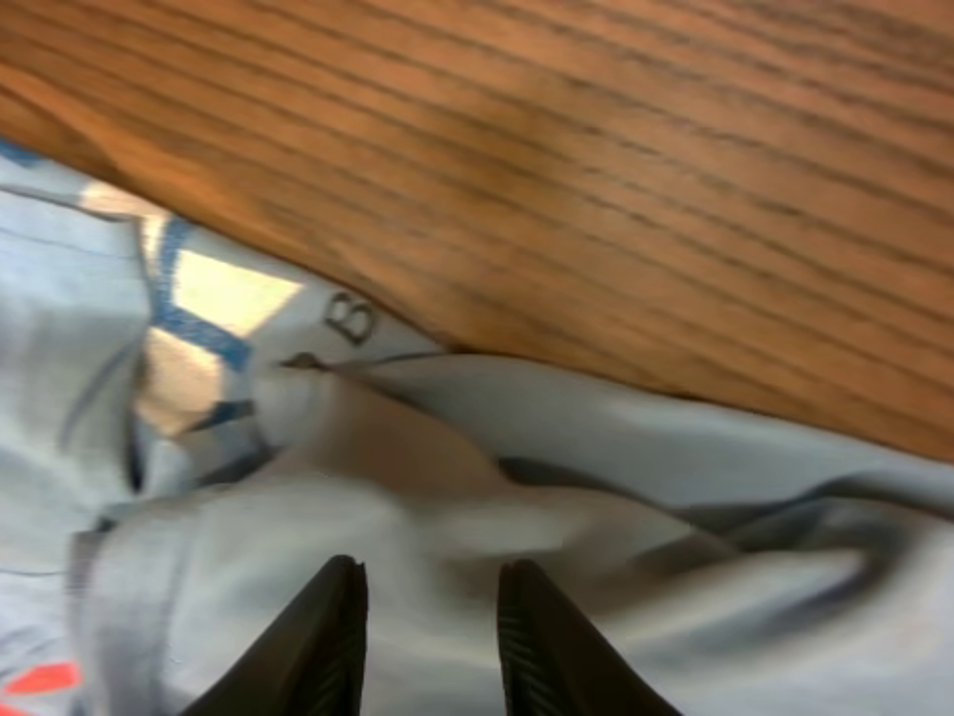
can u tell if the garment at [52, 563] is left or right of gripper Left
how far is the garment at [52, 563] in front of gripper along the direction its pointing About 5.0 centimetres
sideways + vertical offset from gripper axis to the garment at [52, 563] Left 9.3 centimetres, down 4.1 centimetres
